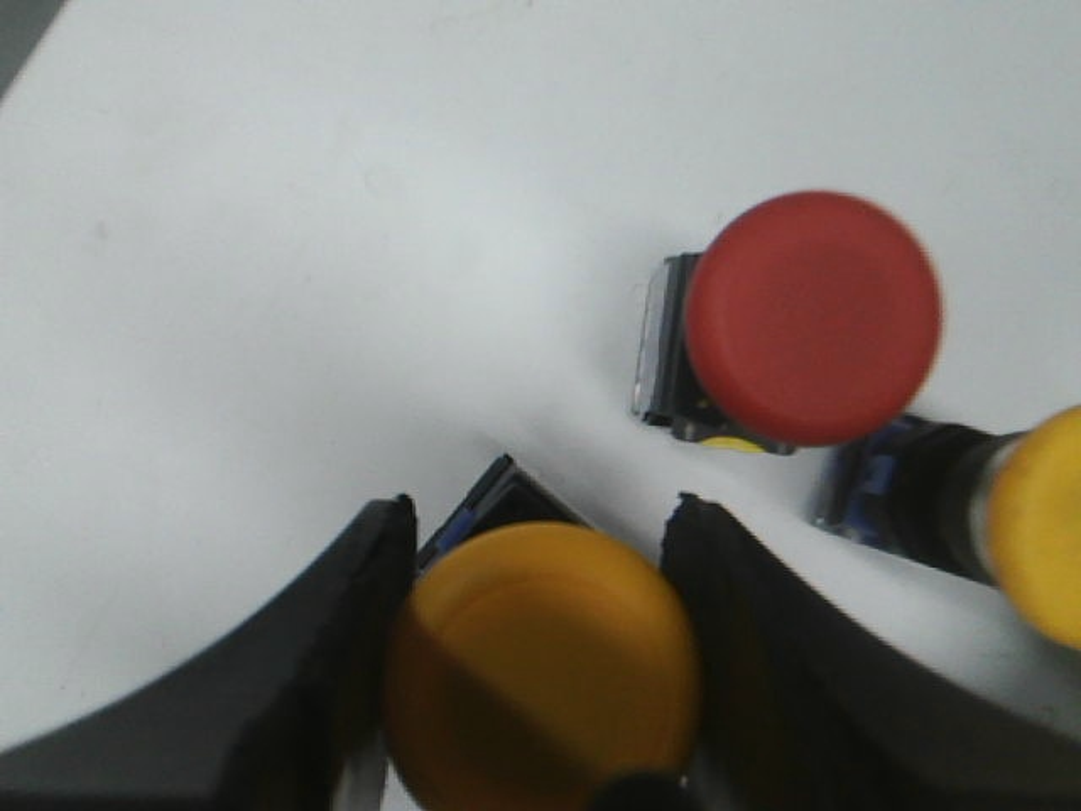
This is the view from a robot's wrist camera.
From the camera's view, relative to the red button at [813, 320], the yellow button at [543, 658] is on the left.
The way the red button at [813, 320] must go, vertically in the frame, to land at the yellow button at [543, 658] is down.
